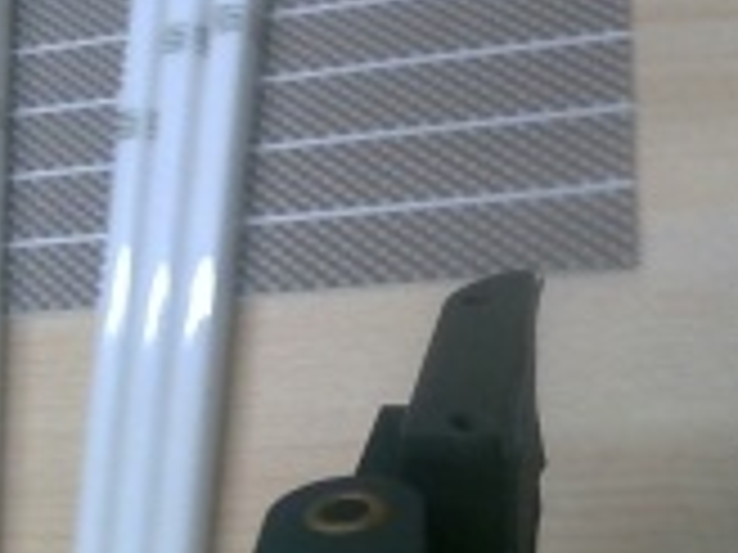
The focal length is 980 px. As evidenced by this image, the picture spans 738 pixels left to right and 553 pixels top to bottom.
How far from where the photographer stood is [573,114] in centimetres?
14.6

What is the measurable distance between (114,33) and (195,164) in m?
0.039

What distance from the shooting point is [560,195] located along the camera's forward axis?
14.3 cm

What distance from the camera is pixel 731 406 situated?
0.124 m

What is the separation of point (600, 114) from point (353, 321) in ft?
0.160

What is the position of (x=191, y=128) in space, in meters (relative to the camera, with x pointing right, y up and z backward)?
(-0.027, 0.024, -0.166)

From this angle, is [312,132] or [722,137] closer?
[722,137]

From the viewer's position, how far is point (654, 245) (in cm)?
13.5

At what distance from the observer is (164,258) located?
0.525ft

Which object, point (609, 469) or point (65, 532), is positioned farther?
point (65, 532)

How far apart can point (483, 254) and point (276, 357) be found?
1.39 inches

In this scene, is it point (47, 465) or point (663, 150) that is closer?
point (663, 150)

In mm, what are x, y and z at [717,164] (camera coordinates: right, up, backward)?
(50, 16, -135)

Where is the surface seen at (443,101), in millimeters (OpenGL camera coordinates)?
(12, 28, -156)

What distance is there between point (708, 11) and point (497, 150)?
0.128 ft

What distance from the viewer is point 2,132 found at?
0.613ft

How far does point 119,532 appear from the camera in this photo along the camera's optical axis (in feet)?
0.500

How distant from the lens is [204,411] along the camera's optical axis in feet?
0.499

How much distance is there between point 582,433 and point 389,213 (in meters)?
0.046

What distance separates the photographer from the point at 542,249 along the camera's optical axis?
0.142 metres

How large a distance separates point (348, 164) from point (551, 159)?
0.109ft
